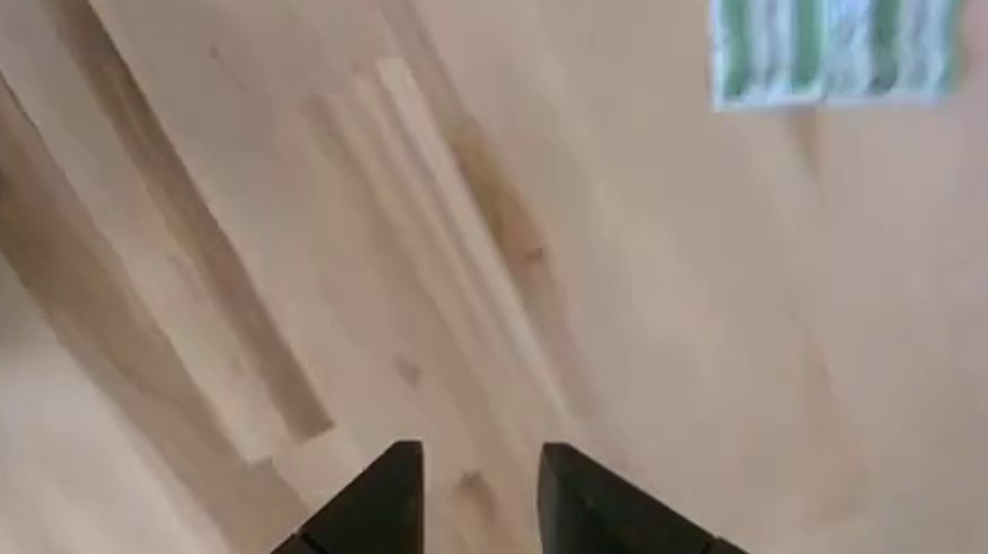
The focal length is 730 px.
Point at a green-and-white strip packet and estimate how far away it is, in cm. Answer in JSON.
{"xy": [863, 14], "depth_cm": 21.7}
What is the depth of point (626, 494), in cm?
8.8
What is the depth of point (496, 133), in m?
0.246
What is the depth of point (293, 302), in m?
0.279
